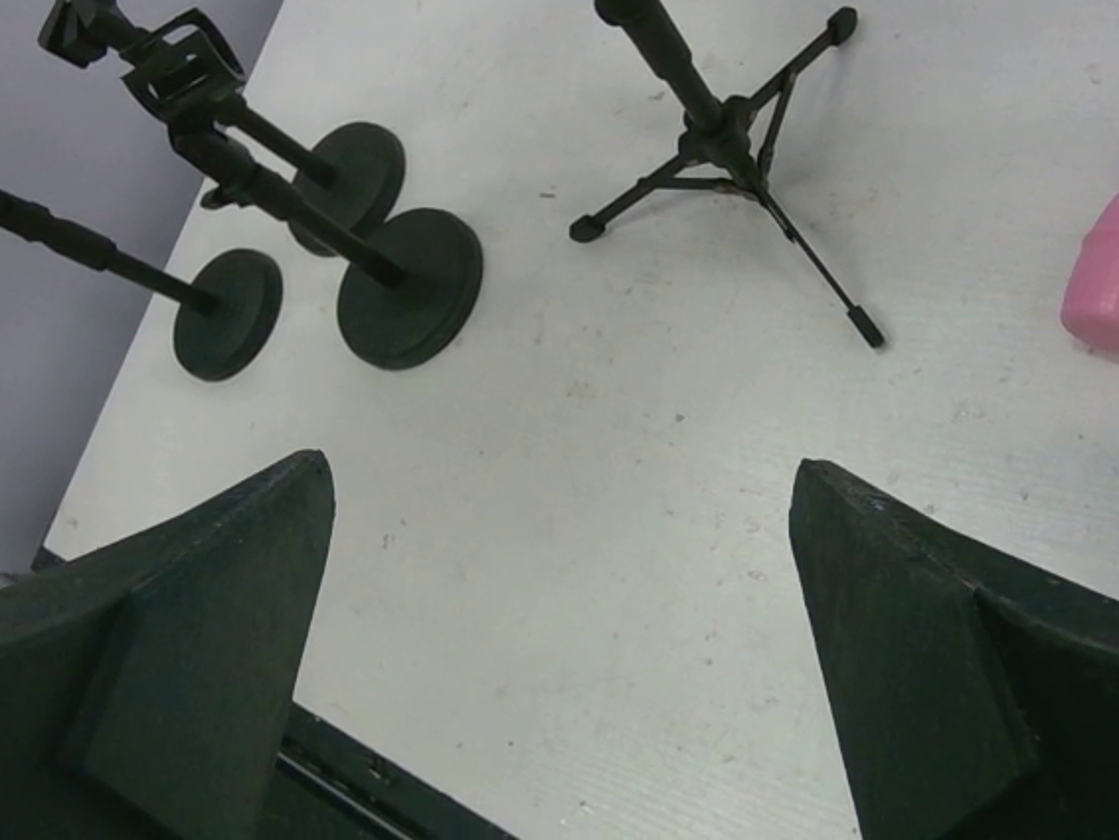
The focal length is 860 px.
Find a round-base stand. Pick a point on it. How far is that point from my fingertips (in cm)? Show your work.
Where the fingertips would meet: pixel (559, 469), depth ≈ 14.9 cm
Round-base stand: pixel (400, 321), depth ≈ 56.2 cm
Ahead = object depth − fingertip depth = 56.2 − 14.9 = 41.3 cm
Right of the fingertips ≈ -11.2 cm
Down from the fingertips ≈ -4.6 cm
Total distance = √(ahead² + right² + down²) = √(41.3² + (-11.2)² + (-4.6)²) = 43.0 cm
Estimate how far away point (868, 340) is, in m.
0.41
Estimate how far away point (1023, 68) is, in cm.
42.1
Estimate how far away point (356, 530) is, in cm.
54.1
